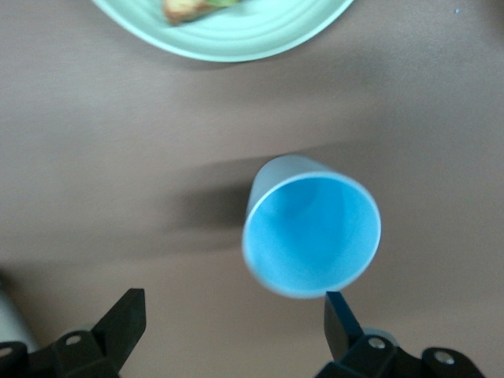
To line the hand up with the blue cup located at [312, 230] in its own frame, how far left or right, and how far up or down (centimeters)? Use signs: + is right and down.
+5.4, -2.8
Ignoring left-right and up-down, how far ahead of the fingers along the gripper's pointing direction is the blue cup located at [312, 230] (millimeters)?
68
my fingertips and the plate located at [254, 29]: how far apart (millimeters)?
173
